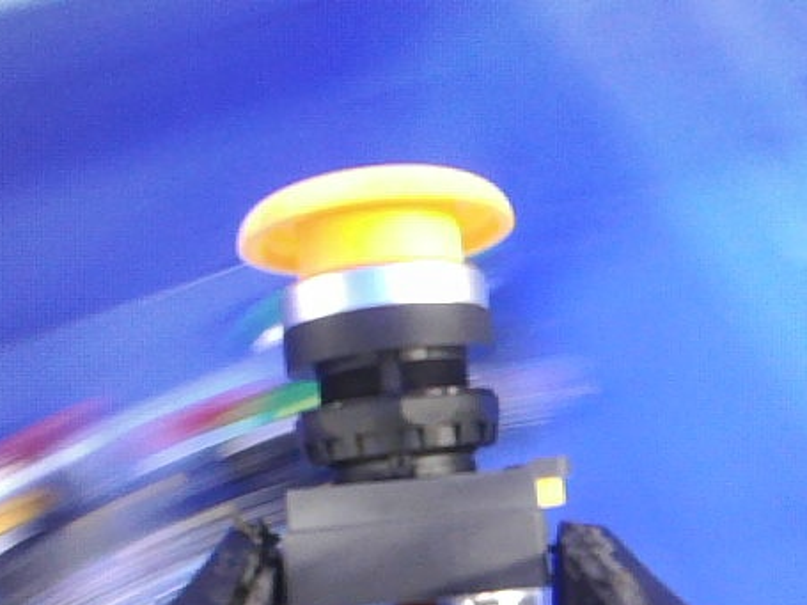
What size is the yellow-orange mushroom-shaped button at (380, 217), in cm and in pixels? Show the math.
Real size ≈ 3.5 cm
Edges: (240, 232), (509, 204)
Size in pixels = √((509 - 240)² + (232 - 204)²) = 270 px
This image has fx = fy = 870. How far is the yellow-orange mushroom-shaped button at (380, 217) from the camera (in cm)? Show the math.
Distance from the camera = focal length × real size / size in pixels = 870 × 3.5 / 270 = 11.3 cm
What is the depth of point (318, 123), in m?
0.332
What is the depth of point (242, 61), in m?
0.296
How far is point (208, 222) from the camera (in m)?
0.358
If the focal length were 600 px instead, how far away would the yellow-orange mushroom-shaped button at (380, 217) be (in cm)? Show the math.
Distance from the camera = focal length × real size / size in pixels = 600 × 3.5 / 270 = 7.8 cm
